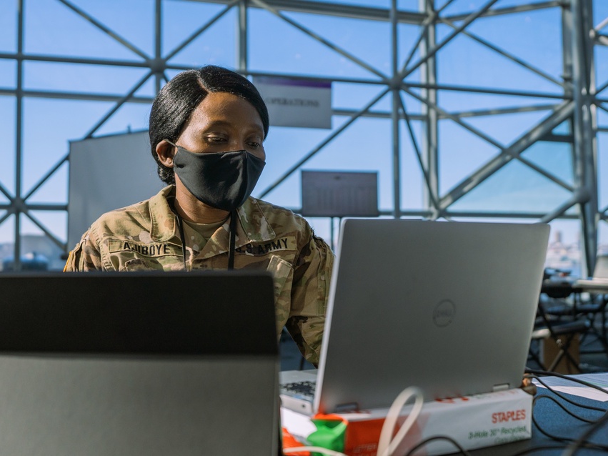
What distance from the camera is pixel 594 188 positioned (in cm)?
666

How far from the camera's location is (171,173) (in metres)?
1.46

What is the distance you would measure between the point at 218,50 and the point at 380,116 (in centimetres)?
178

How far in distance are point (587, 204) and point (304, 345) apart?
20.4 feet

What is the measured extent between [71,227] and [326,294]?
3.13 meters

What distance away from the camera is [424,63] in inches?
257

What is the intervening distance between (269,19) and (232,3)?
411mm

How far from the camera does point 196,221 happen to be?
1413mm

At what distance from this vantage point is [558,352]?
3818 mm

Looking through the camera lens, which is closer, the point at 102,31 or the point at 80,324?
the point at 80,324

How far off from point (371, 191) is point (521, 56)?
300cm

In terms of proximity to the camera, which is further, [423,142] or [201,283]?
[423,142]

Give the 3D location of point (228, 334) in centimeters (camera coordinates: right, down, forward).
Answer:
(-7, 9, 52)

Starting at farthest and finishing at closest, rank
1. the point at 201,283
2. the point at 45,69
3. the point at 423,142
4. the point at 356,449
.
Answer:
1. the point at 423,142
2. the point at 45,69
3. the point at 356,449
4. the point at 201,283

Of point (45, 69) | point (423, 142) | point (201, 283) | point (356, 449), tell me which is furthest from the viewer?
point (423, 142)

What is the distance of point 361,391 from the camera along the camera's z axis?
0.67 metres

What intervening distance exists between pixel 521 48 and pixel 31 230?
18.1 ft

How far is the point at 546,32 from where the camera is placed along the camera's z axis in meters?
6.94

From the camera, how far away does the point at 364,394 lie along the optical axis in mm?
674

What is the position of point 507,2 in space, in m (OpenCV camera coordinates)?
(2.28, -2.53, 6.71)

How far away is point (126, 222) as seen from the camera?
1.36 meters

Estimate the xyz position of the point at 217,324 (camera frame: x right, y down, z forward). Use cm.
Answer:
(-7, 8, 52)
